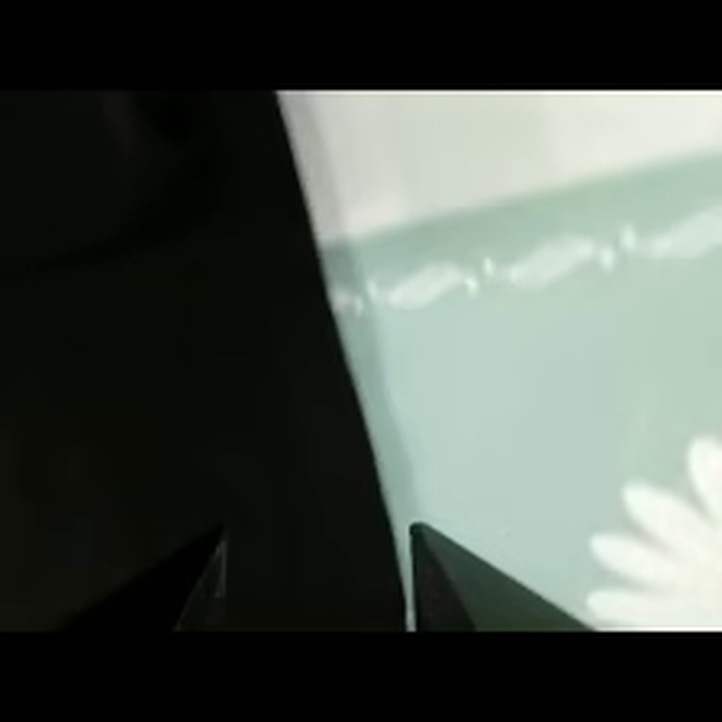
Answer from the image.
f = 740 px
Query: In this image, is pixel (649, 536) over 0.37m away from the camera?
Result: no
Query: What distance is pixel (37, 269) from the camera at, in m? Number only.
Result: 0.283
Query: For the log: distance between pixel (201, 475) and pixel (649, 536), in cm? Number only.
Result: 15.8
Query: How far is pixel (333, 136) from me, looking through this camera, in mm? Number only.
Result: 210
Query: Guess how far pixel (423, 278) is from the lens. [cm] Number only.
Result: 21.4
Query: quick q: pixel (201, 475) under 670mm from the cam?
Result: yes
